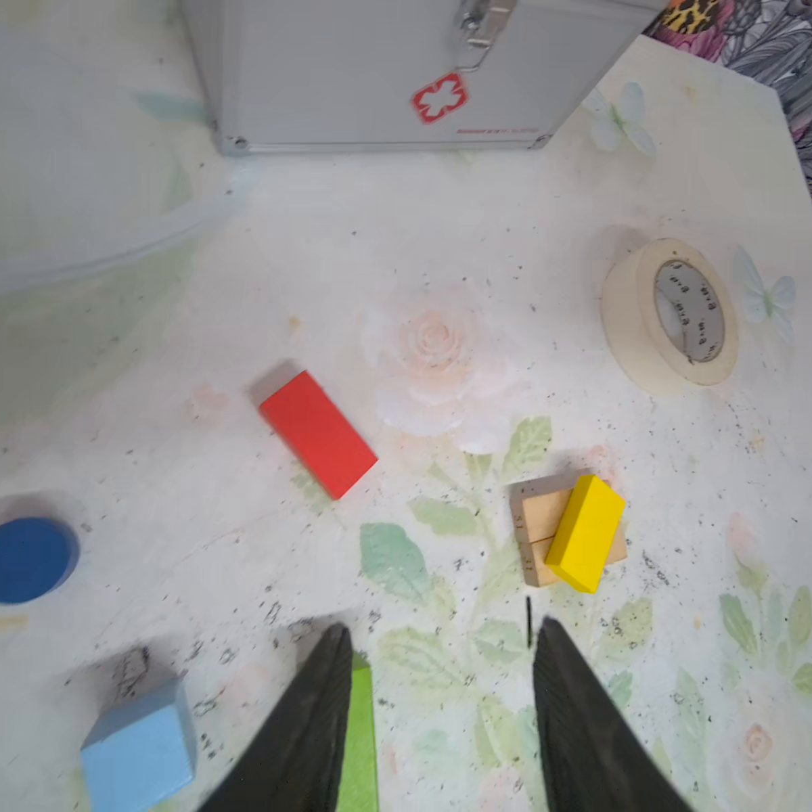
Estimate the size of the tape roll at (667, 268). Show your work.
Physical size ≈ 10.3 cm
Opposite edges: (647, 246), (687, 381)
Apparent size = sqrt((687 - 647)^2 + (381 - 246)^2) = 141 px
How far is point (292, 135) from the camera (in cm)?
26.6
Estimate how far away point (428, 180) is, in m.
0.324
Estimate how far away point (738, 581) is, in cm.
37.0
